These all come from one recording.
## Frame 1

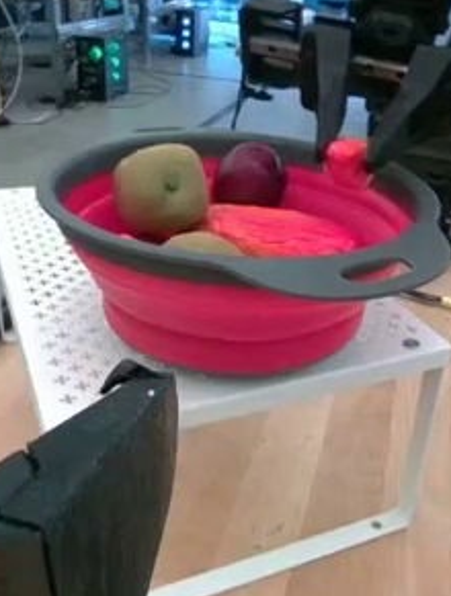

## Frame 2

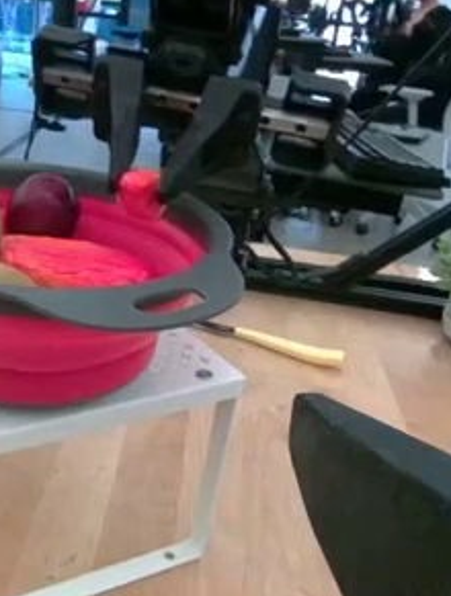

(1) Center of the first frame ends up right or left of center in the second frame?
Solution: left
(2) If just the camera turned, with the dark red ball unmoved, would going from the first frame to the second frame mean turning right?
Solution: yes
